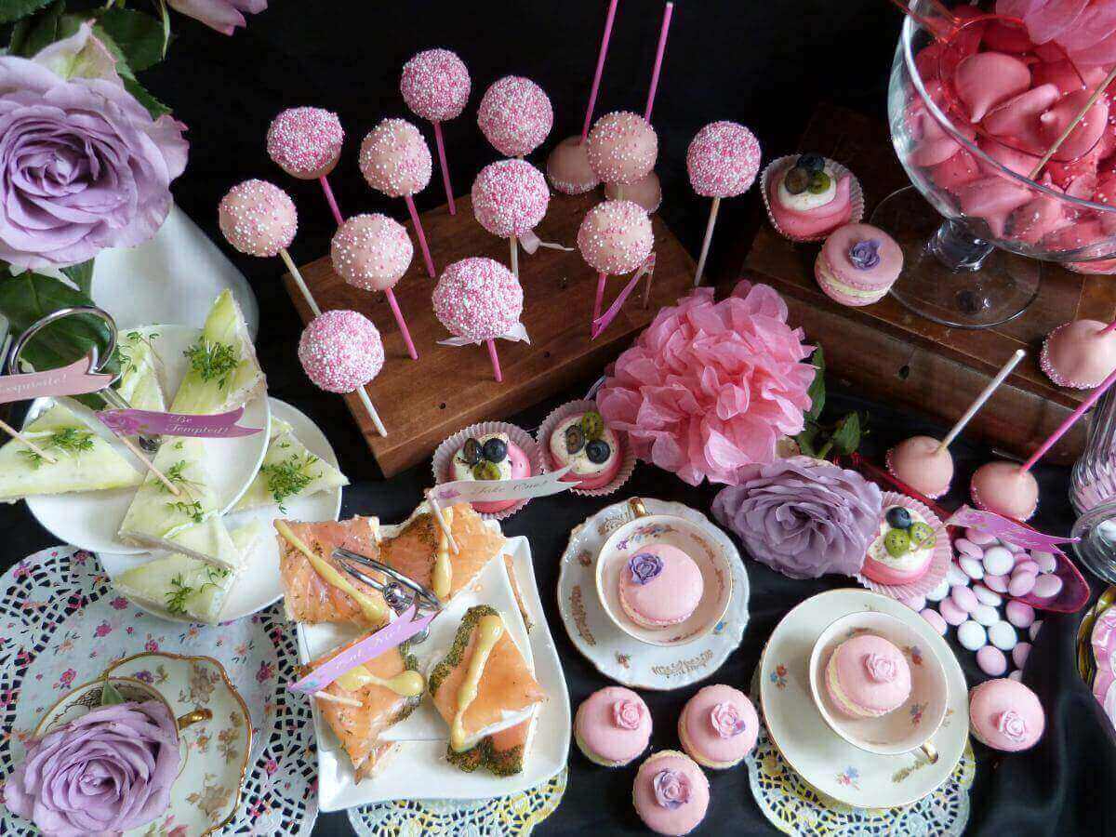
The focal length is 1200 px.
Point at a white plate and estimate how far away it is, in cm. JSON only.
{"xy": [430, 754], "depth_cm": 72.2}
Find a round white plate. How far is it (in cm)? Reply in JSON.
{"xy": [113, 503], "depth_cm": 69.9}
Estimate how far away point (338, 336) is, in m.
0.72
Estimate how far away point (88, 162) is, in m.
0.54
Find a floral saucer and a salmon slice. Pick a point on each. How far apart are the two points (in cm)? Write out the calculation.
Floral saucer: at (821, 738), depth ≈ 75.1 cm
Salmon slice: at (490, 703), depth ≈ 70.4 cm
Offset in the image plane ≈ 20.8 cm
Depth offset = 75.1 − 70.4 = 4.7 cm
Distance = √(offset in the image plane² + depth offset²) = √(20.8² + 4.7²) = 21.3 cm
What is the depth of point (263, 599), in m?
0.76
